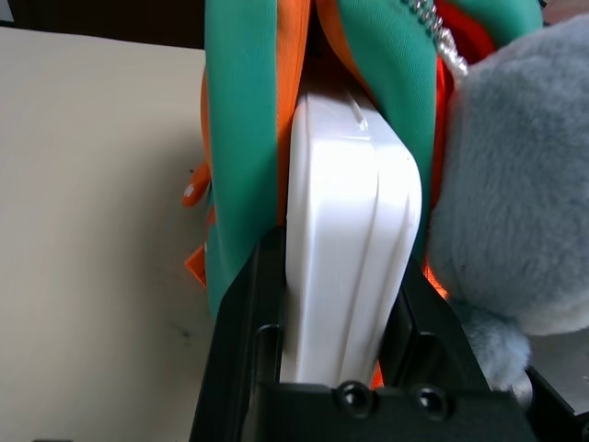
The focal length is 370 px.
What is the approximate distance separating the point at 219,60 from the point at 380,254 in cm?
6.9

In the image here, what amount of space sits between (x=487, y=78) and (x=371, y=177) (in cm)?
5.9

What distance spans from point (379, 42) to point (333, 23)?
0.049 feet

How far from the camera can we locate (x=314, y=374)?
10.2 cm

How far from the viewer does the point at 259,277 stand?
0.095 metres

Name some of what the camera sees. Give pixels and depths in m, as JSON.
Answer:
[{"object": "white pencil case", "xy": [350, 250], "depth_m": 0.083}]

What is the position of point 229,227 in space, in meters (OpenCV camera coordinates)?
(-0.022, 0.002, 0.123)

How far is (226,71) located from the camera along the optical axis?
0.102 meters

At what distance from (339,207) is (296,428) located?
4.3 cm

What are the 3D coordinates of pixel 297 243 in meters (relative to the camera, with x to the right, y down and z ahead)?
(0.001, 0.005, 0.087)

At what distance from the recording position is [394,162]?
8.3 centimetres

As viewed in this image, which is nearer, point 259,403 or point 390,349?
point 259,403

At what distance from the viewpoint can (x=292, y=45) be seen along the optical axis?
103mm

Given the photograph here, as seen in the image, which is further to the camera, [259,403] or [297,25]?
[297,25]

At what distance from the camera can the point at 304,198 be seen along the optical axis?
8.1 cm

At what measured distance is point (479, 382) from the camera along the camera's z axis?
7.2 cm

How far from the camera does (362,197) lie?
78 mm
